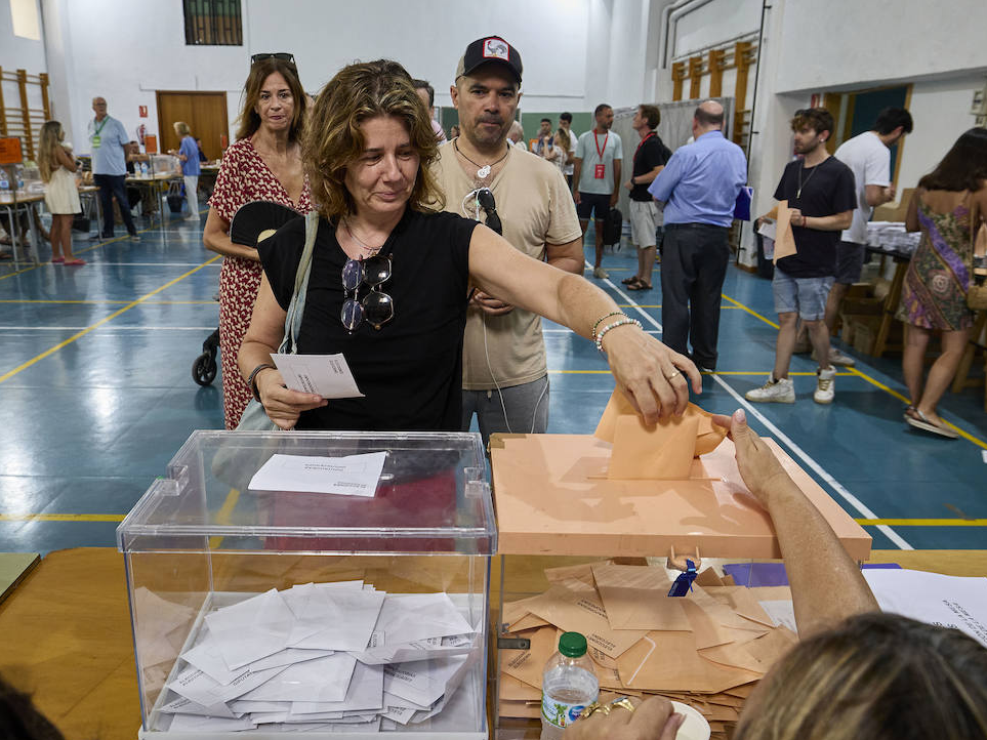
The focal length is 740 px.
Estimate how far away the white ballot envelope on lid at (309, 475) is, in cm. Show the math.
Edges: (252, 477), (381, 476)
Physical size ≈ 22.2 cm
Size in pixels = sqrt((381 - 252)^2 + (477 - 476)^2) = 129 px
Depth = focal length * physical size / size in pixels = 740 * 22.2 / 129 = 127.3 cm
